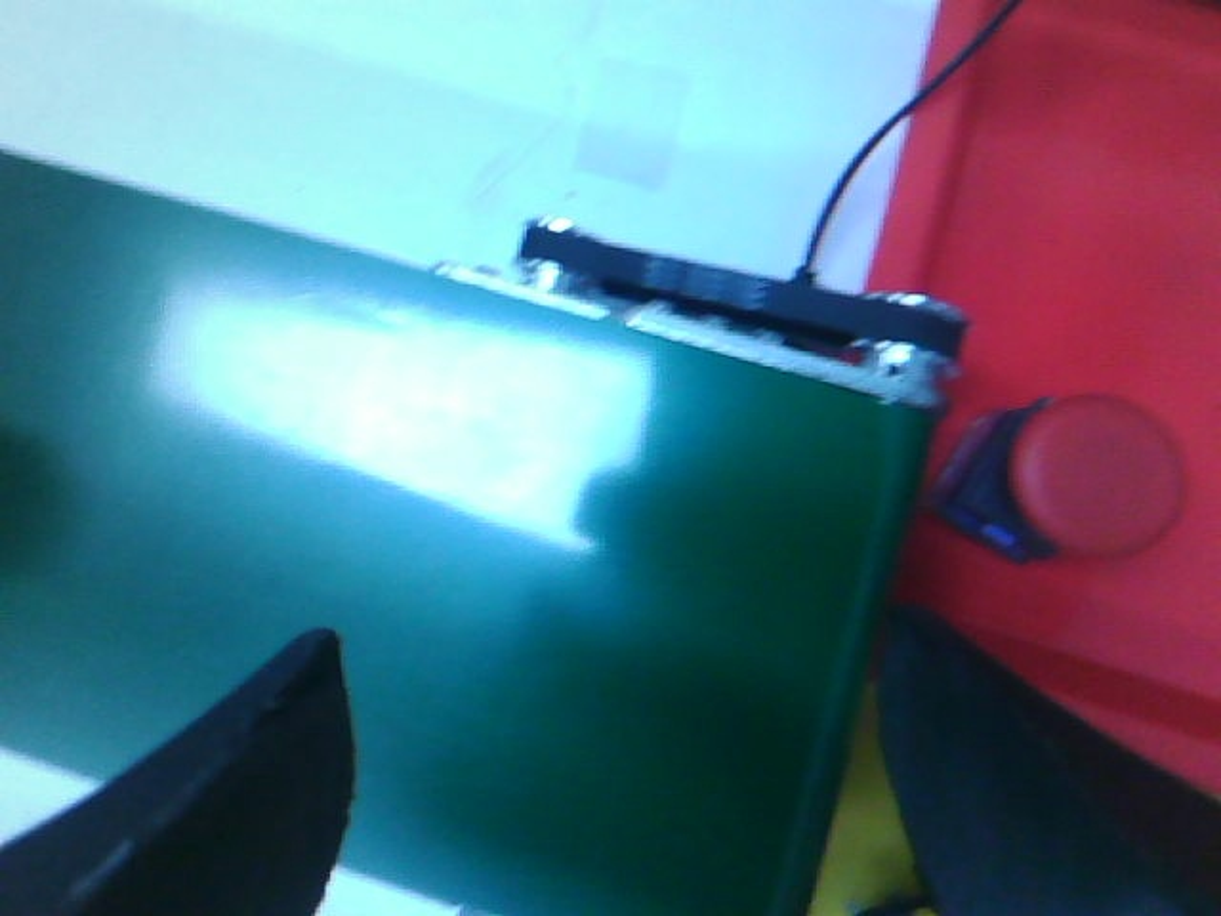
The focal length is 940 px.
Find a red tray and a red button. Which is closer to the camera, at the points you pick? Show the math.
Red tray: pixel (1057, 201), depth ≈ 29.8 cm
Red button: pixel (1096, 468), depth ≈ 21.6 cm
Compare the depths: 21.6 < 29.8
Closer: red button
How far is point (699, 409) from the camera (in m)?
0.23
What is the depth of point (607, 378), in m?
0.23
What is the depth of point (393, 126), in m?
0.31
